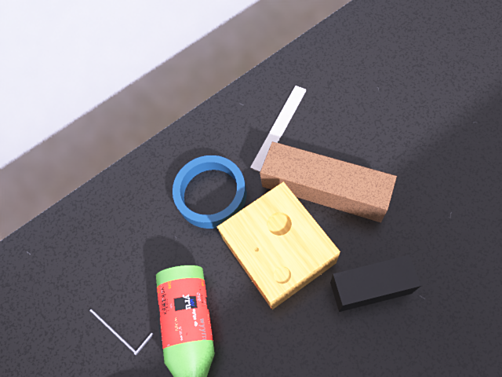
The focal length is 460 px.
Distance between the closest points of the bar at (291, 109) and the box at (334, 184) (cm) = 0.5 cm
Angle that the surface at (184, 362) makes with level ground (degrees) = 29 deg
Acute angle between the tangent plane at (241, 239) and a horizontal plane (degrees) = 0 deg
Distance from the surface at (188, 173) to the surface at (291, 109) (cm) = 17.6 cm
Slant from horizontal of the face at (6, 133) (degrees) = 90 deg
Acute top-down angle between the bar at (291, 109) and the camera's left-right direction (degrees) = 63 deg
